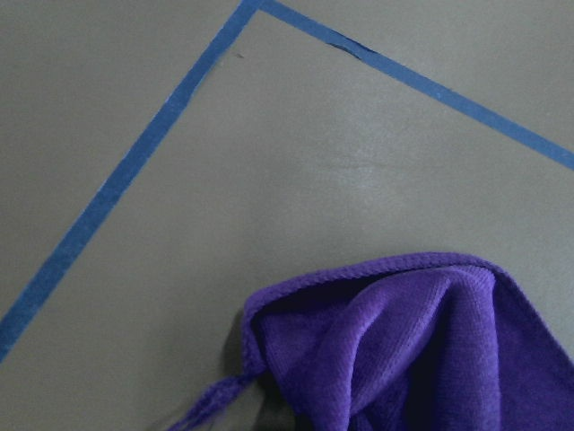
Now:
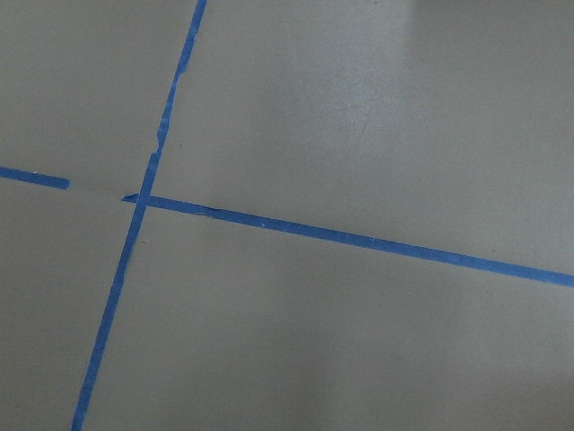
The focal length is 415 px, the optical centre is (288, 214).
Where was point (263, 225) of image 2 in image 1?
[433, 99]
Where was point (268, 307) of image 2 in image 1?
[425, 222]
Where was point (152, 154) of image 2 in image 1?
out of view
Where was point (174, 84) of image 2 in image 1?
out of view
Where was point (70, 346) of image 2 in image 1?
[50, 179]
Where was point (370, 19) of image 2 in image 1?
out of view
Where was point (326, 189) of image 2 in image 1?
[533, 81]
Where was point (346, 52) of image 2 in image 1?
out of view
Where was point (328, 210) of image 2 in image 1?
[535, 111]
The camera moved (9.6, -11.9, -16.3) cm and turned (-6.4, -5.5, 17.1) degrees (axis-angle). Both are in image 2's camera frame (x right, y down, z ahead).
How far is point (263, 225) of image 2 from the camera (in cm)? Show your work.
Same point in image 1: (433, 99)
Lens distortion: small
With the camera's turn undone = (433, 99) rotated by (6.4, 5.5, -17.1) degrees = (435, -5)
Parallax in y = -5 − 225 = -230 px
Pixels from centre = -5 − 214 = -219 px
Depth = (focal length × move down − pixels from centre × move ahead) ÷ parallax = (415 × (-11.9) − (-219) × (-16.3)) ÷ (-230) = (-4938.5 − 3569.7) ÷ (-230) = -8508.2 ÷ (-230) = 37.0 cm
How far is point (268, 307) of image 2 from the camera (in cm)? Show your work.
Same point in image 1: (425, 222)
Lens distortion: small
With the camera's turn undone = (425, 222) rotated by (6.4, 5.5, -17.1) degrees = (461, 127)
Parallax in x = 461 − 268 = 193 px
Pixels from centre = 461 − 288 = 173 px
Depth = (focal length × move right − pixels from centre × move ahead) ÷ parallax = (415 × 9.6 − 173 × (-16.3)) ÷ 193 = (3984 − (-2819.9)) ÷ 193 = 6803.9 ÷ 193 = 35.3 cm
